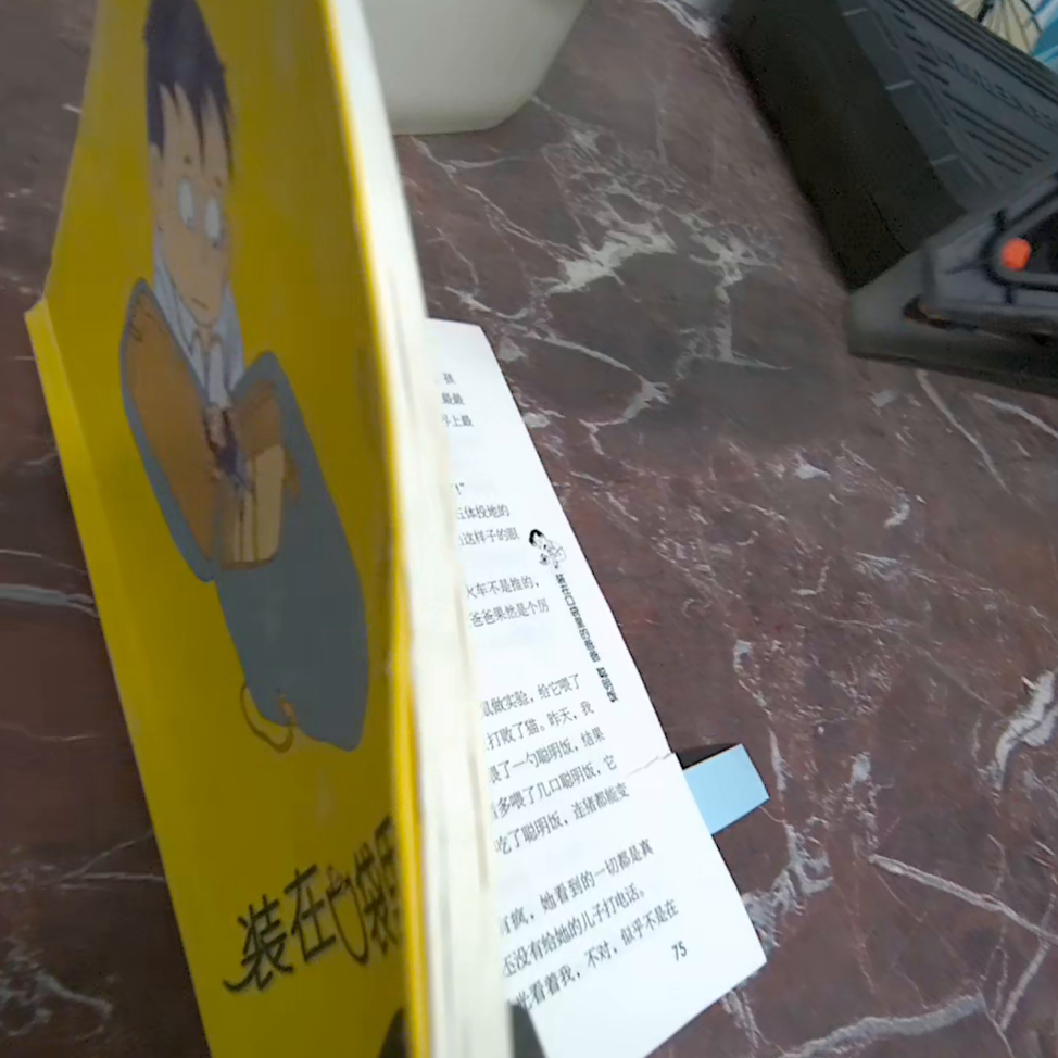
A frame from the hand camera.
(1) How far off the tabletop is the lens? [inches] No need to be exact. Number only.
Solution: 7
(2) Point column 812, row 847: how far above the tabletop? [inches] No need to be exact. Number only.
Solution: 0
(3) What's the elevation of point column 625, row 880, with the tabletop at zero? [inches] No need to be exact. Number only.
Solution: 1
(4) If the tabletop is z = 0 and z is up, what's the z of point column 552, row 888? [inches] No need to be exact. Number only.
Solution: 1
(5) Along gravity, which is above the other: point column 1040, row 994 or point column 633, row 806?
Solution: point column 633, row 806
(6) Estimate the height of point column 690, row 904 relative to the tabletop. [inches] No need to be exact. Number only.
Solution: 1
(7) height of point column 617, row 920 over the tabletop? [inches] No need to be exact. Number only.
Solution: 1
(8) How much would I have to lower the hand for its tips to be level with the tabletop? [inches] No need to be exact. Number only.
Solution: 3
